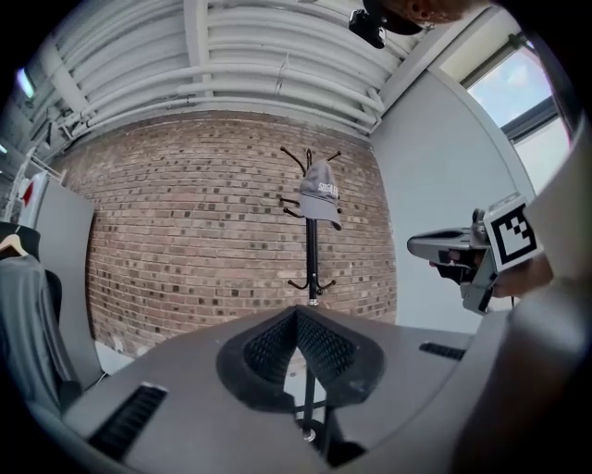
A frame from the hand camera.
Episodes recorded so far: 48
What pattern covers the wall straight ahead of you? Reddish-brown brick pattern
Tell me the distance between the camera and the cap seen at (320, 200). 40 cm
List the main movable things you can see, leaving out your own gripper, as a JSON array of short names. ["grey cap", "black coat stand", "clothes hanger", "grey garment", "hand-held gripper with a square marker"]
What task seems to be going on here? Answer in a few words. Hanging up or taking down a cap
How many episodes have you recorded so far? I have recorded 48 episodes so far.
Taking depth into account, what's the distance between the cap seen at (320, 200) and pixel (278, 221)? 57 cm
